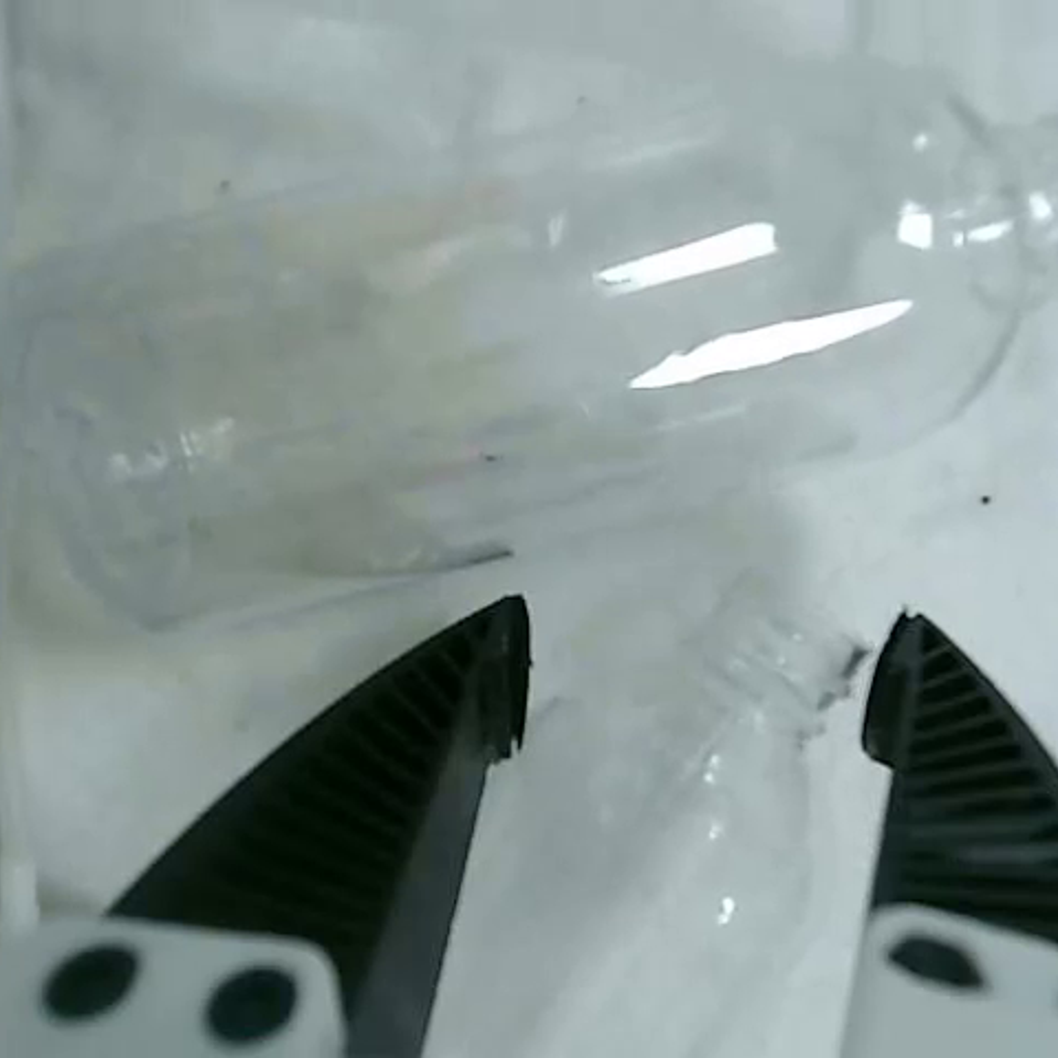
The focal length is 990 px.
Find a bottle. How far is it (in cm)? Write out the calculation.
Position in the image: (378, 380)
Endpoints: (551, 133), (647, 509)
Size in the image = √((647 - 551)² + (509 - 133)²) = 388 px
Actual size ≈ 5.3 cm
Distance from the camera = focal length · actual size / size in the image = 990 · 5.3 / 388 = 13.5 cm
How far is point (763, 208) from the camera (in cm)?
13.7
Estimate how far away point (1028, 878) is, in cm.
8.7
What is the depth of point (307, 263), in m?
0.13
